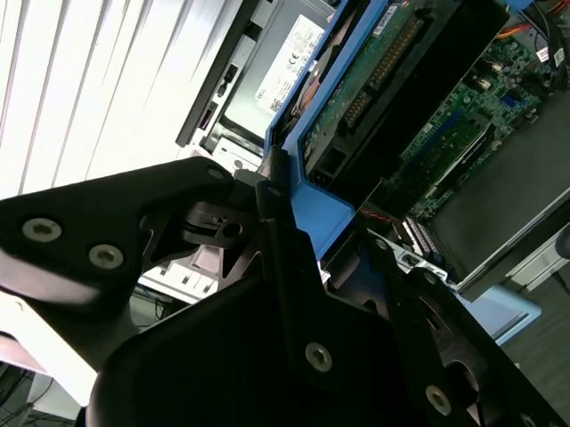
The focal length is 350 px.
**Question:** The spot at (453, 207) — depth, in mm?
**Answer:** approximately 484 millimetres

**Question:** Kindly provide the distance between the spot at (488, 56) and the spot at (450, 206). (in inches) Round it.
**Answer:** approximately 8 inches

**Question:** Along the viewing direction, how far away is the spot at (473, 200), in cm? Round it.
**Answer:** approximately 45 centimetres

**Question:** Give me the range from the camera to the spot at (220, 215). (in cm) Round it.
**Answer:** approximately 10 centimetres

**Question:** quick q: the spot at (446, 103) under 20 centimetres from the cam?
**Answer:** no

